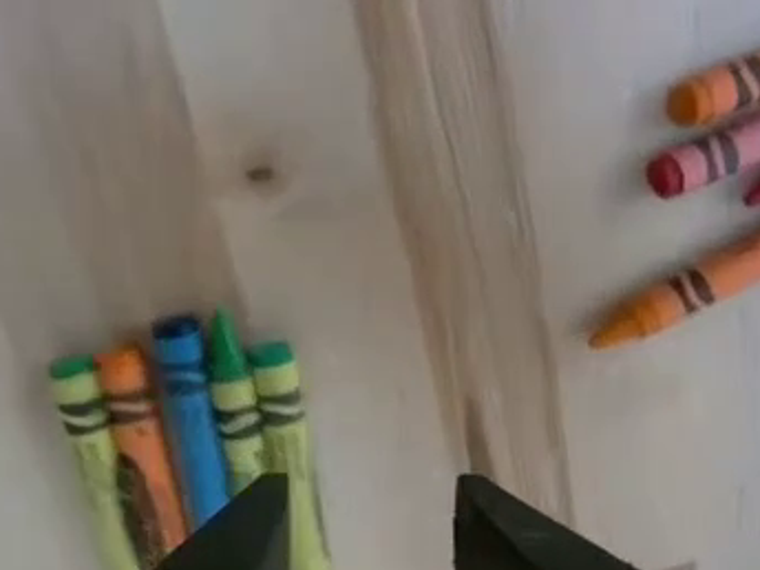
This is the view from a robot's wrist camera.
Input: Dragging the mouse pointer from the yellow-green crayon at (270, 356) to the orange crayon at (756, 257) in this image, which way would it move, left or right?
Output: right
Input: If a robot told to pick up whichever of the yellow-green crayon at (270, 356) or the orange crayon at (756, 257) is on the left grabbed the wrong one, which did it grab?
Output: the orange crayon
